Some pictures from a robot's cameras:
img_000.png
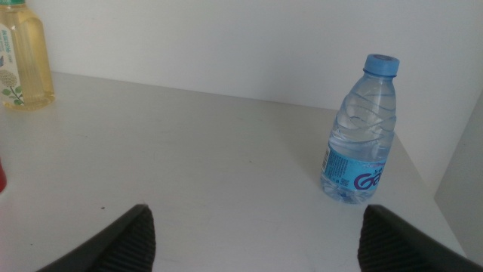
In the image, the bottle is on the right.
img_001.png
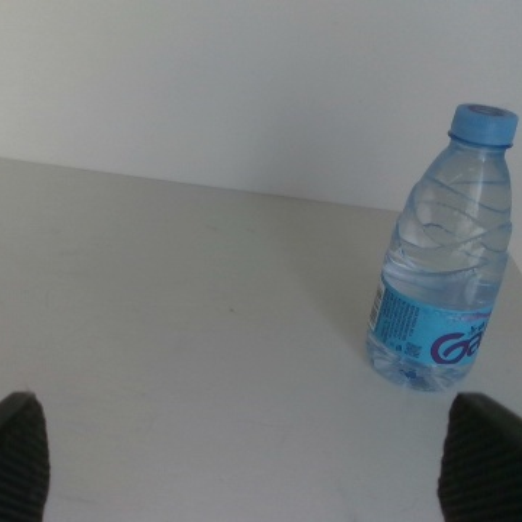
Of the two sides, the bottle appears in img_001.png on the right.
